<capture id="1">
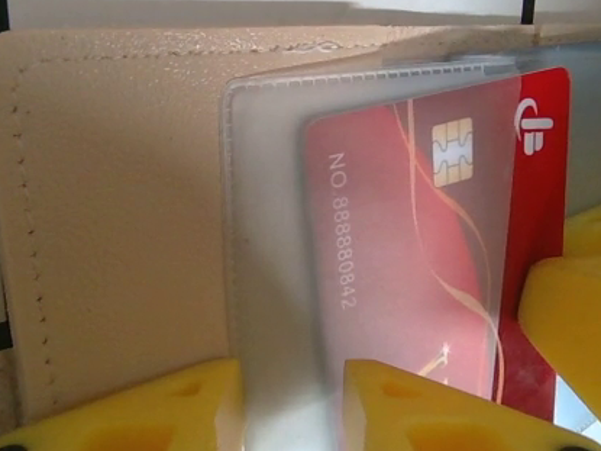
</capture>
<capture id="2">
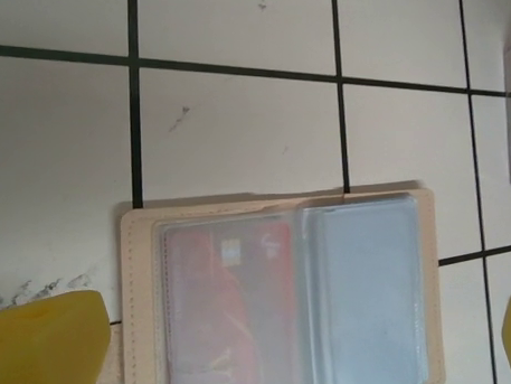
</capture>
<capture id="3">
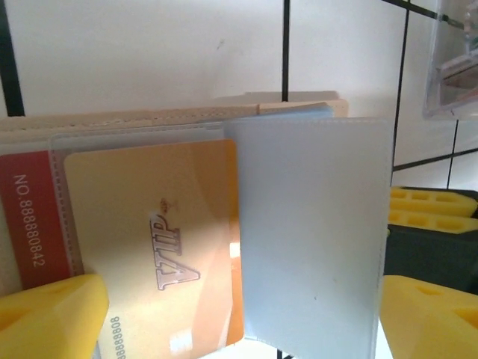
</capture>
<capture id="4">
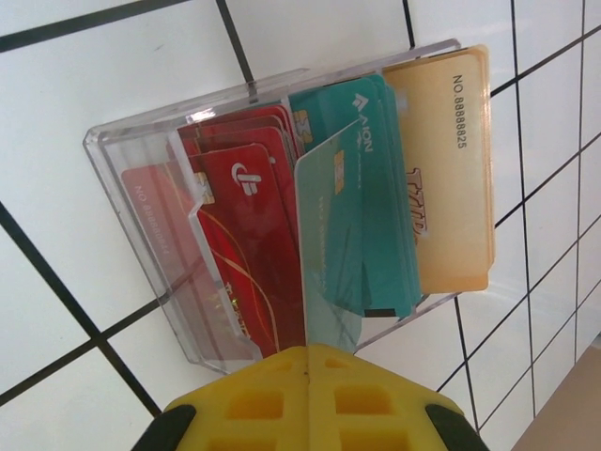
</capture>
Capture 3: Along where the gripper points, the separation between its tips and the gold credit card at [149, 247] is 0.8 cm.
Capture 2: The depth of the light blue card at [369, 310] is 20.9 cm.
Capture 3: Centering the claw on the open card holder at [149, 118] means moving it 3.1 cm left and 4.7 cm up.
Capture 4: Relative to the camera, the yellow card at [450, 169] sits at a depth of 13.5 cm.
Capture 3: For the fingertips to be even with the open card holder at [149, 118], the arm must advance 3.0 cm.
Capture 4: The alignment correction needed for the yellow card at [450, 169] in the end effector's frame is 5.3 cm right and 3.2 cm up.
